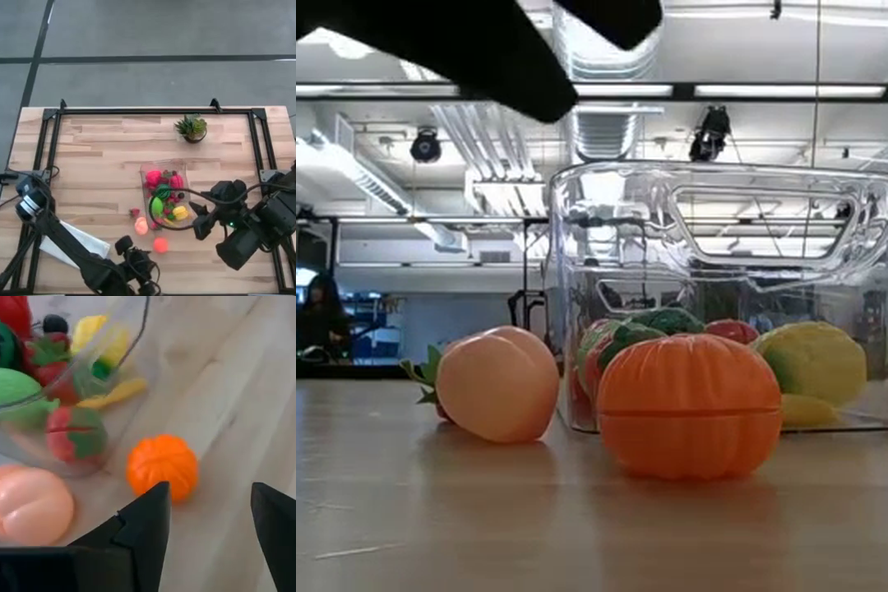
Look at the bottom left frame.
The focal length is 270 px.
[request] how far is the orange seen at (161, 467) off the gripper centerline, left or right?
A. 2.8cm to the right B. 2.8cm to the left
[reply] B. 2.8cm to the left
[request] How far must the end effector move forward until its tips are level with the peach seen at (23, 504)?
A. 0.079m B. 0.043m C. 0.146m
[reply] B. 0.043m
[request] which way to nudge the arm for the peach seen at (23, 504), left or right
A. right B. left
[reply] B. left
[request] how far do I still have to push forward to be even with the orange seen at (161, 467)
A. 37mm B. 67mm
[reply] B. 67mm
